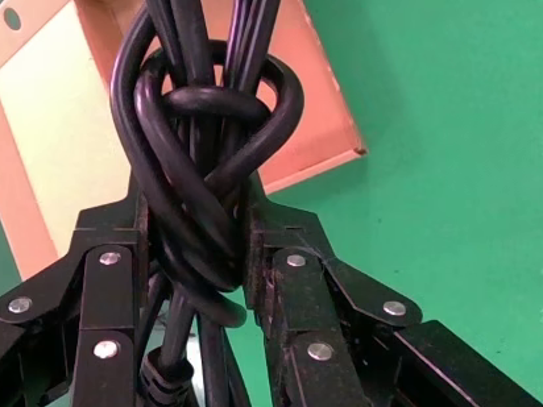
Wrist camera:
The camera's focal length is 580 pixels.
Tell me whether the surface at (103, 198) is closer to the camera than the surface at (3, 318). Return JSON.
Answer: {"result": false}
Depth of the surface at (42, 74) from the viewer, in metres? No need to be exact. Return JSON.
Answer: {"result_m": 0.54}
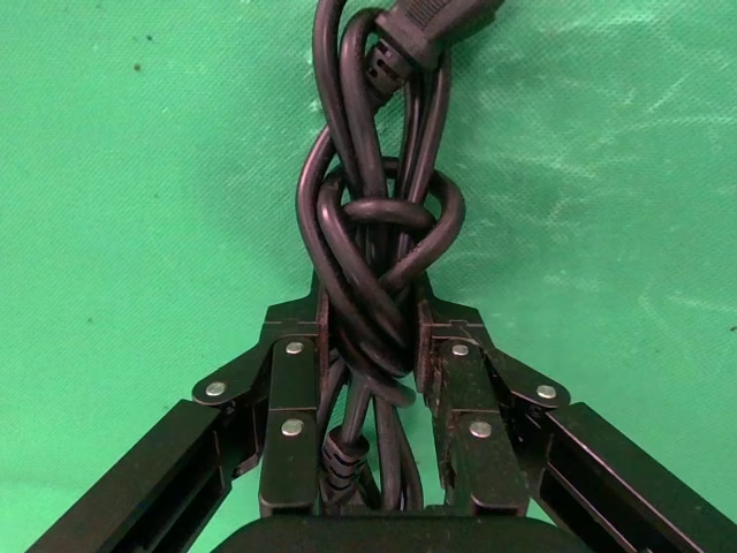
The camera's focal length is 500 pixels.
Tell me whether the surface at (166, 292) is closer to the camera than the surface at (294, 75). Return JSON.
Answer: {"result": false}
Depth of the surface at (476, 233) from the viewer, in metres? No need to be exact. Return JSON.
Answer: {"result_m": 0.17}
